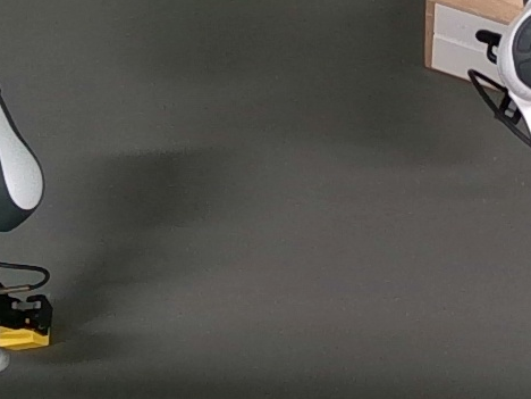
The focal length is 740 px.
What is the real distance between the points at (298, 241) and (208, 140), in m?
0.214
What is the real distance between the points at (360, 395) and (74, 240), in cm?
46.9
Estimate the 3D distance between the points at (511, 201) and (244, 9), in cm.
52.8
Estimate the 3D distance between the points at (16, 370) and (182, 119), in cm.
41.8
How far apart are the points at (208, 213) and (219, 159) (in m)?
0.083
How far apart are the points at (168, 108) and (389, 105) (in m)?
0.345
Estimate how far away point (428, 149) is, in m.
1.111
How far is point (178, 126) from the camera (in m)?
1.139
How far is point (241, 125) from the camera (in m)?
1.136
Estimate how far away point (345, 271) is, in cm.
105.2
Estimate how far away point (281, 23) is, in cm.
119.8
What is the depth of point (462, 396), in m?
0.986
